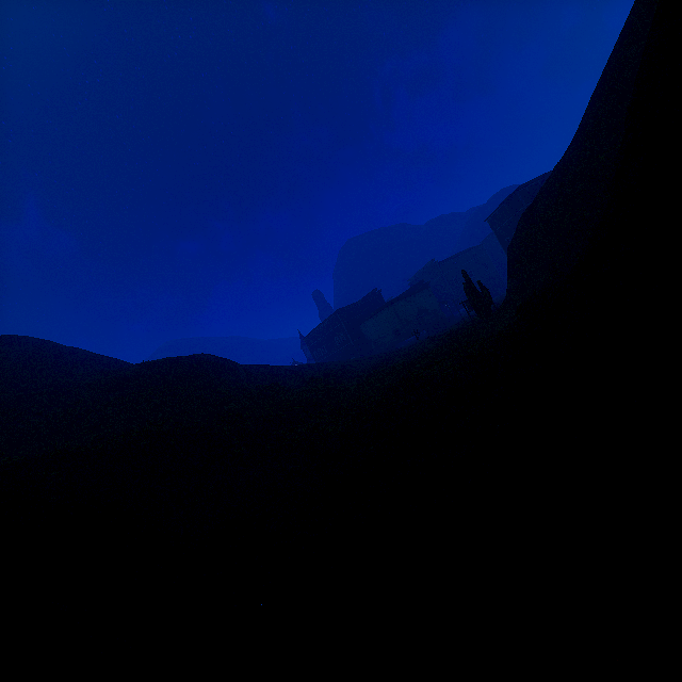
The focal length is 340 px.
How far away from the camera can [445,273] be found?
230 ft

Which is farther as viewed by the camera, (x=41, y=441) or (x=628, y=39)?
(x=41, y=441)

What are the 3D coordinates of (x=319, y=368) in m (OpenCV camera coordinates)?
(-2.88, 3.59, 45.03)

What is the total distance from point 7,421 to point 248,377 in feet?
61.7

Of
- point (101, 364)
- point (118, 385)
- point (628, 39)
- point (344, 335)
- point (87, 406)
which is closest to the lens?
point (628, 39)

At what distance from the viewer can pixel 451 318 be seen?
60.2m

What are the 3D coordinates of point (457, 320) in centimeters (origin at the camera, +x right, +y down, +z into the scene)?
(1846, -329, 5394)

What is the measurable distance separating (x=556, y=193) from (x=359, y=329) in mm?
46457

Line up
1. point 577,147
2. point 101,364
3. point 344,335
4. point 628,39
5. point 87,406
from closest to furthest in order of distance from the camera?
point 628,39
point 577,147
point 87,406
point 101,364
point 344,335

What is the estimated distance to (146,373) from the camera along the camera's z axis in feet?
90.1

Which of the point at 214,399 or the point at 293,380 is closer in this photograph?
the point at 214,399

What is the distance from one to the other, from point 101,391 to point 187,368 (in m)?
6.00

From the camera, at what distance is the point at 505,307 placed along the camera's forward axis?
68.5 ft

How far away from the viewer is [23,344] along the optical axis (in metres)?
34.4

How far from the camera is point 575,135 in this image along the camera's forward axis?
18594 mm

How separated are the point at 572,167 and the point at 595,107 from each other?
107 inches

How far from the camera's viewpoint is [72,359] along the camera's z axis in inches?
1393

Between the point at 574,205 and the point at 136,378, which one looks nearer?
the point at 574,205

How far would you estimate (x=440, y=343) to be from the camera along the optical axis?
2769cm

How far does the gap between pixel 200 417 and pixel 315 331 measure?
171 feet

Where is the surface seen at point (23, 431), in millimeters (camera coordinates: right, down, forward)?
(-18536, 5265, 19938)

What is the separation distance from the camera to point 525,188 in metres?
41.7

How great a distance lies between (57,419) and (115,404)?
3092mm
